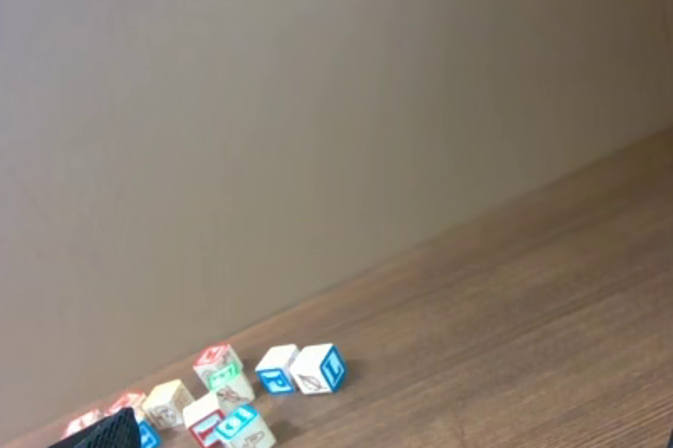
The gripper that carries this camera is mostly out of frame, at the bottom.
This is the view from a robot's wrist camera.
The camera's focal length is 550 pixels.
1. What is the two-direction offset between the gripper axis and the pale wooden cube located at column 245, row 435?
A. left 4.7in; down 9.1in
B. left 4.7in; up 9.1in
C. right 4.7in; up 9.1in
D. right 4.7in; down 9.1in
A
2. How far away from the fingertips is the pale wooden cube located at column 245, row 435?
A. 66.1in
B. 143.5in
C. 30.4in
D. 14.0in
D
